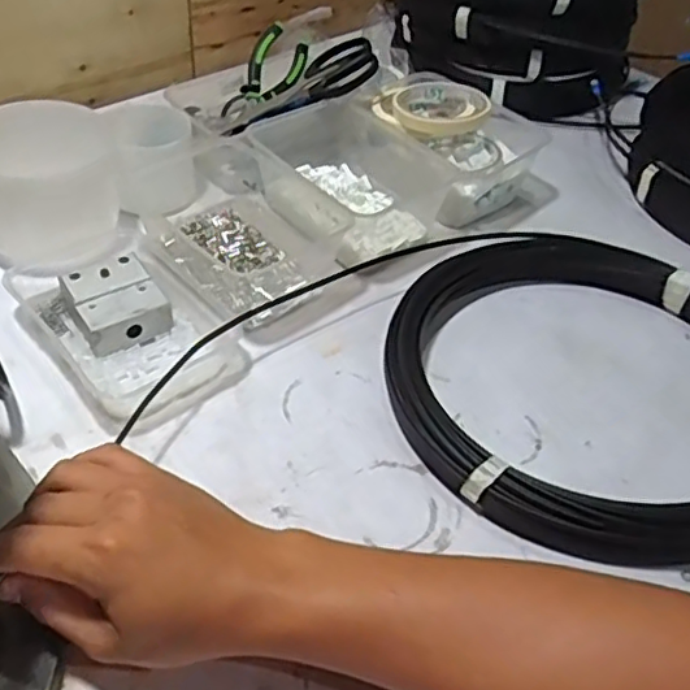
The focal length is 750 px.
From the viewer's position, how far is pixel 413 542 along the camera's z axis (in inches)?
17.88

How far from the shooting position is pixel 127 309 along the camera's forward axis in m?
0.548

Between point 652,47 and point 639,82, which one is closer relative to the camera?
point 639,82

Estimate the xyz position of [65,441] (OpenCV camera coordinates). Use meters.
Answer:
(-0.185, 0.064, 0.493)

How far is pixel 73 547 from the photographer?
1.094 ft

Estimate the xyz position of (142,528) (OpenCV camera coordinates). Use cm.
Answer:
(-9.2, 8.3, 33.9)

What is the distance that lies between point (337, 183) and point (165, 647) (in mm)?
465

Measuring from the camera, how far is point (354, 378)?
55.5 centimetres

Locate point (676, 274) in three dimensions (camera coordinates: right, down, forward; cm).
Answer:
(26.0, -5.6, 59.9)

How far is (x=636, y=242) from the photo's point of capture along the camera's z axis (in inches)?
28.24

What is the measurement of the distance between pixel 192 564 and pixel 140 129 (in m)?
0.477

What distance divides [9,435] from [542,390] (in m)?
0.369

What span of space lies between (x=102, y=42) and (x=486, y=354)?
65.9 cm

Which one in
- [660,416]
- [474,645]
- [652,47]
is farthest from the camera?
[652,47]

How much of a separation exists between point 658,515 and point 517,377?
0.152 metres

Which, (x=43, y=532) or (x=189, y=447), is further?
(x=189, y=447)

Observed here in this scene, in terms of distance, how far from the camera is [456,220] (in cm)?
69.2

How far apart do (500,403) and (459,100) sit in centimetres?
33.2

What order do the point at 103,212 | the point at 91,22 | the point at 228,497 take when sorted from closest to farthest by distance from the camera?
the point at 228,497 < the point at 103,212 < the point at 91,22

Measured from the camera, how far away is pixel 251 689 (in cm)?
38.6

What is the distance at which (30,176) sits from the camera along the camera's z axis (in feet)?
1.972

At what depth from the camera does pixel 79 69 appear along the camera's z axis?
2.986 ft

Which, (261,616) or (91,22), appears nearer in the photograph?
(261,616)
